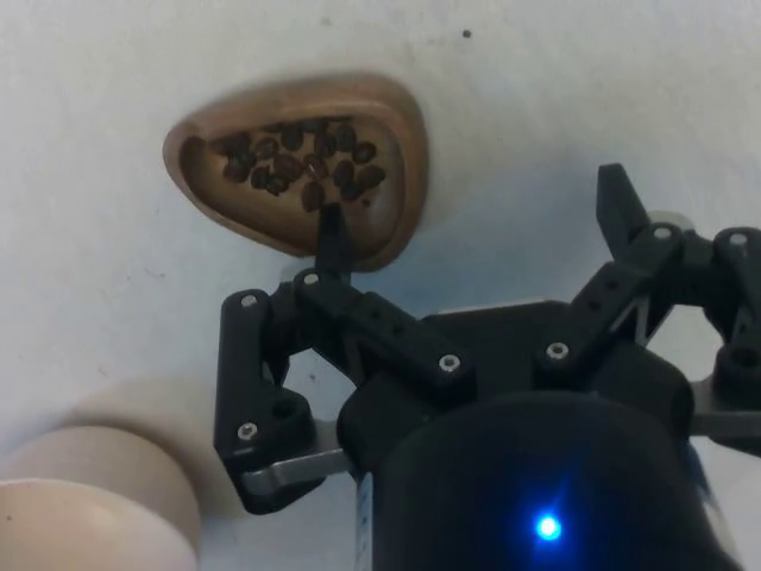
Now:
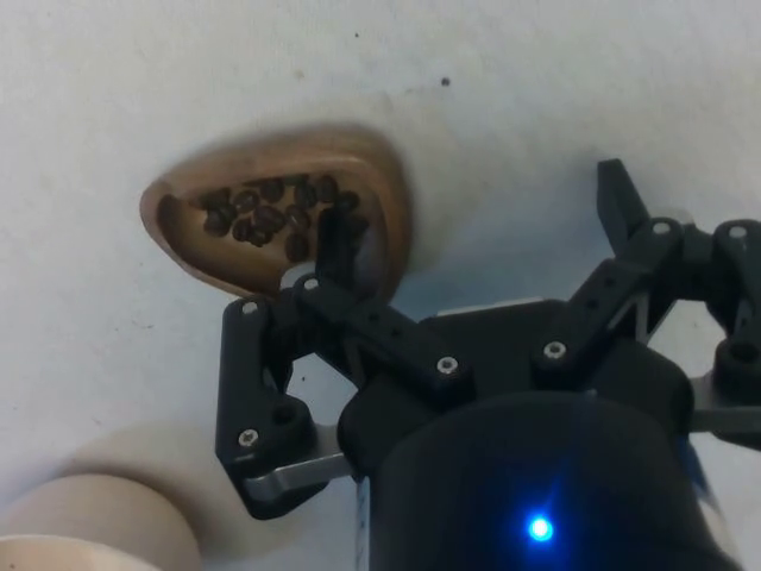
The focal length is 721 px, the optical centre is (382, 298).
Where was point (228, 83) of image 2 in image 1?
[256, 28]
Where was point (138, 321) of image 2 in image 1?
[150, 270]
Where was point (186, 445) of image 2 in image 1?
[189, 400]
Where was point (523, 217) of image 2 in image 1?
[534, 174]
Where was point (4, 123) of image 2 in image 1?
[32, 60]
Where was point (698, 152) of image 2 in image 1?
[705, 114]
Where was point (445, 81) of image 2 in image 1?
[466, 33]
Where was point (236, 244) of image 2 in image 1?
[254, 191]
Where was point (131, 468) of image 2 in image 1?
[133, 422]
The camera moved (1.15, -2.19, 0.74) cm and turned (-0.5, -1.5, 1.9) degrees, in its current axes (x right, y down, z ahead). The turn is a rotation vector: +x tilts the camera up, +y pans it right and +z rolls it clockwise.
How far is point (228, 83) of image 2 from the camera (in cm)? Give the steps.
In image 1: (256, 28)
Lens distortion: small
Corrected for the turn = (256, 28) rotated by (0.5, 1.5, -1.9) degrees = (266, 26)
Disparity in y = 26 - 83 = -57 px
Pixels from centre = 26 - 298 = -272 px
Depth = (focal length · move down - pixels from centre · move ahead) / disparity = (721 · (-2.19) - (-272) · 0.74) / (-57) = (-1578.99 - (-201.28)) / (-57) = -1377.71 / (-57) = 24.2 cm
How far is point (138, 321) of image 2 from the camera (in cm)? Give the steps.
In image 1: (150, 270)
Lens distortion: small
Corrected for the turn = (150, 270) rotated by (0.5, 1.5, -1.9) degrees = (170, 271)
Disparity in y = 271 - 321 = -50 px
Pixels from centre = 271 - 298 = -27 px
Depth = (focal length · move down - pixels from centre · move ahead) / disparity = (721 · (-2.19) - (-27) · 0.74) / (-50) = (-1578.99 - (-19.98)) / (-50) = -1559.01 / (-50) = 31.2 cm
